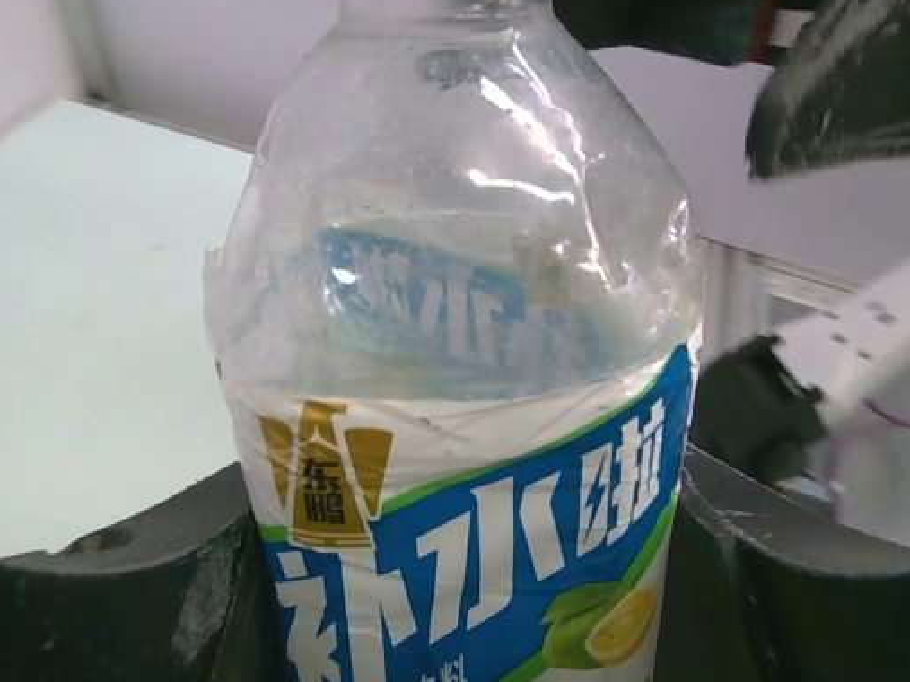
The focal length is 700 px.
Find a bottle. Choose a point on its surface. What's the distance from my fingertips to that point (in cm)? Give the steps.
Where the fingertips would meet: pixel (482, 411), depth ≈ 14.9 cm
Bottle: pixel (455, 279), depth ≈ 8.3 cm
Ahead = object depth - fingertip depth = 8.3 - 14.9 = -6.6 cm
Right of the fingertips ≈ -0.2 cm
Down from the fingertips ≈ -2.4 cm
Straight-line distance = √(ahead² + right² + down²) = √((-6.6)² + (-0.2)² + (-2.4)²) = 7.0 cm
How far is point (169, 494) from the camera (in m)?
0.510
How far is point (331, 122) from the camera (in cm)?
9.1
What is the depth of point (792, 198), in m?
0.720
